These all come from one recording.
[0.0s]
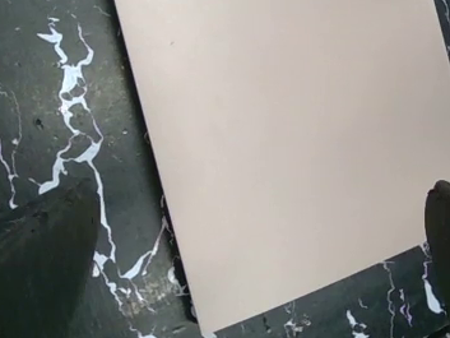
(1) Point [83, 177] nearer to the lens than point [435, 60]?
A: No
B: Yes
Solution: B: Yes
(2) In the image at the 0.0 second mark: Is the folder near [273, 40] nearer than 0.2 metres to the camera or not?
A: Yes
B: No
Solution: B: No
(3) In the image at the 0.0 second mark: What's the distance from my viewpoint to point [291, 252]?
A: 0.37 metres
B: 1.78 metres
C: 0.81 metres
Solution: A: 0.37 metres
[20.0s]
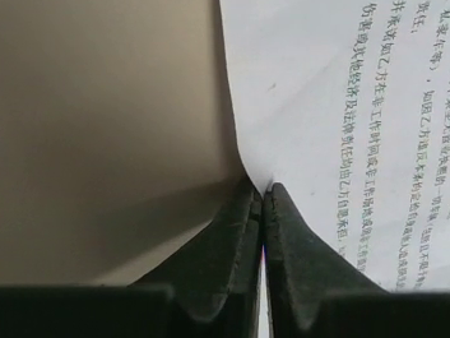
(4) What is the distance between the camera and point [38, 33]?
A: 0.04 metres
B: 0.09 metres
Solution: B: 0.09 metres
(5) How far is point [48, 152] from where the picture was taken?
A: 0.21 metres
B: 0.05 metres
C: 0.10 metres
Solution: C: 0.10 metres
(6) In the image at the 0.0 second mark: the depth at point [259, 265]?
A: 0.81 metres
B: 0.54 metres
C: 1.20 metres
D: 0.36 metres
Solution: D: 0.36 metres
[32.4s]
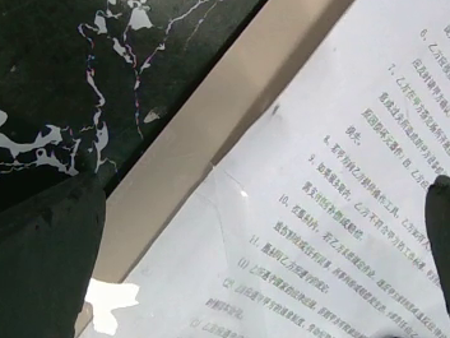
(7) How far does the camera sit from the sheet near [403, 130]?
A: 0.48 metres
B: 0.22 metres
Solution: B: 0.22 metres
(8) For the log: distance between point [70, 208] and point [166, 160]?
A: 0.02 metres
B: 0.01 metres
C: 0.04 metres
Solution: C: 0.04 metres
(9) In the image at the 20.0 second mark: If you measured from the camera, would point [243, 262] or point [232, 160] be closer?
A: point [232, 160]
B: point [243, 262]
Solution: B: point [243, 262]
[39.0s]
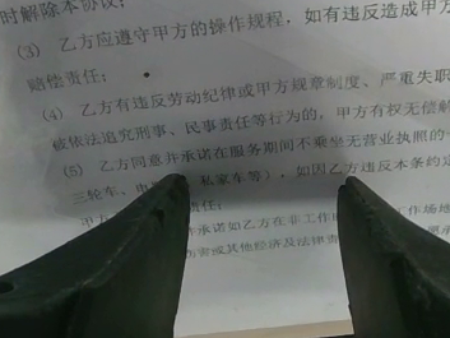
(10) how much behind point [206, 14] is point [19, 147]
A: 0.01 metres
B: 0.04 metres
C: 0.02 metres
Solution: C: 0.02 metres
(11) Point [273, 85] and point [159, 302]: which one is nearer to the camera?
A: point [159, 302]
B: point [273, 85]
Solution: A: point [159, 302]
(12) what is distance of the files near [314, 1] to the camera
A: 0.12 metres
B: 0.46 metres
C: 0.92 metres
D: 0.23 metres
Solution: A: 0.12 metres
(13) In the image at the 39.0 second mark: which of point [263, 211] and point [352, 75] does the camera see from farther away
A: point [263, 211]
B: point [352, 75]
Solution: A: point [263, 211]
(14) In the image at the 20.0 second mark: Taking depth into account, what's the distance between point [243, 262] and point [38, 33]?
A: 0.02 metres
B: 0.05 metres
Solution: B: 0.05 metres
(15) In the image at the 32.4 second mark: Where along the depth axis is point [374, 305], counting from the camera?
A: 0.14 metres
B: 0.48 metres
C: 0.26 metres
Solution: C: 0.26 metres
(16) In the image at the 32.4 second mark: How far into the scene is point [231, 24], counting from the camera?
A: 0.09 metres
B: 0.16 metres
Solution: B: 0.16 metres
